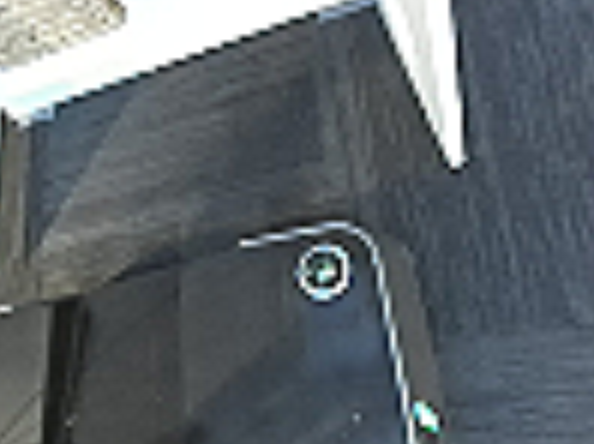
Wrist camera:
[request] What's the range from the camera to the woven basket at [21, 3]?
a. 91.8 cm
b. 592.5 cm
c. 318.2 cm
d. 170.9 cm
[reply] a
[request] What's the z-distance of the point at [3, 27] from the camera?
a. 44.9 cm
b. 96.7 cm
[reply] b
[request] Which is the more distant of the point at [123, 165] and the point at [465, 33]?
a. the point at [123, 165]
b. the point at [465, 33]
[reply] a
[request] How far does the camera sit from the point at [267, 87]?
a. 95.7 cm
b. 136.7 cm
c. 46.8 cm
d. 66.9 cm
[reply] a
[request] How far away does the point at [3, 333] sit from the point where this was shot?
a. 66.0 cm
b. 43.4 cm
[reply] a
